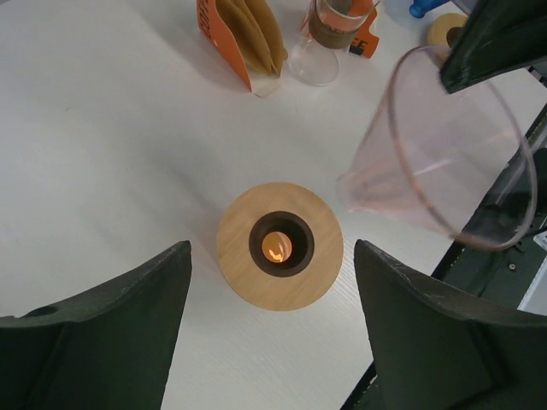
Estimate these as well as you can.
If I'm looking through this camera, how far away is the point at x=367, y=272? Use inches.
5.0 inches
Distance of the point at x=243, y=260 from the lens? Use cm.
29.7 centimeters
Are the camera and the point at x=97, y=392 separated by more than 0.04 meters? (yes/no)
Yes
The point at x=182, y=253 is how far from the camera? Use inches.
5.3 inches
